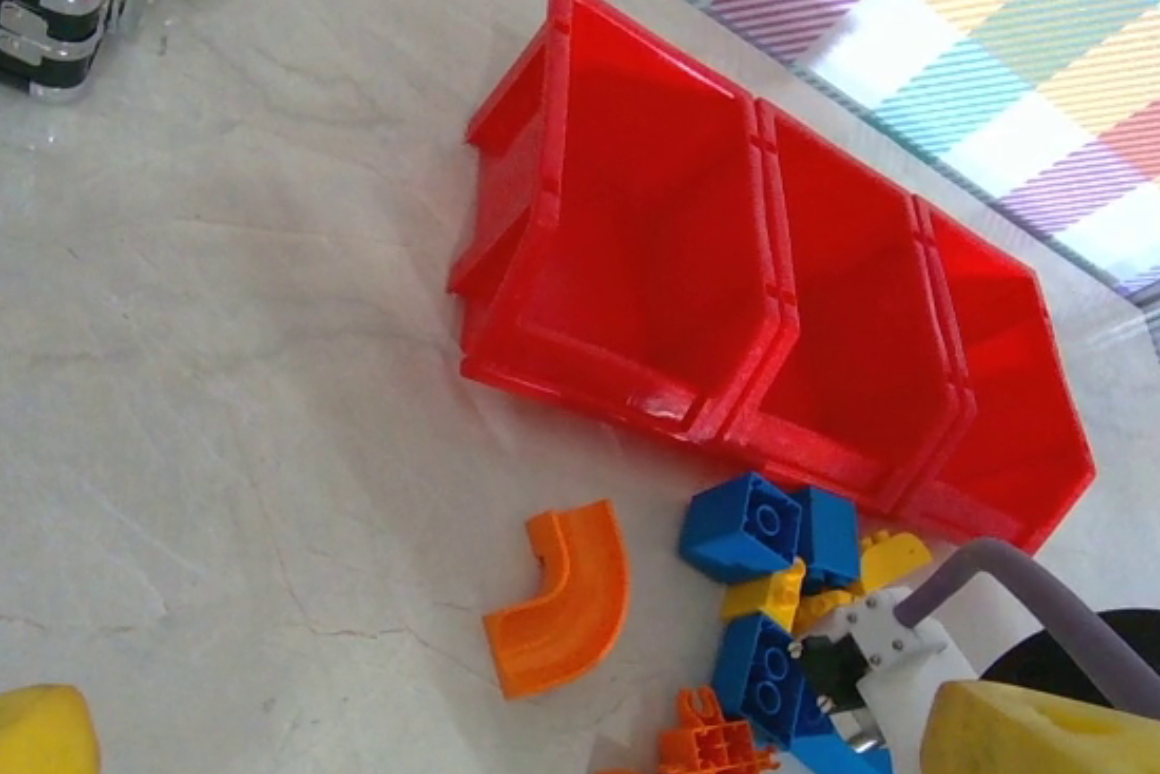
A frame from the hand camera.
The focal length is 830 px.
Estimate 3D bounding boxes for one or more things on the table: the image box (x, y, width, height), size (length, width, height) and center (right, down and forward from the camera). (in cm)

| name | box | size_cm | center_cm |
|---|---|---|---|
| orange curved pipe | [483, 500, 146, 198] | [8.3, 4.7, 1.8] | [-0.7, 8.3, 32.1] |

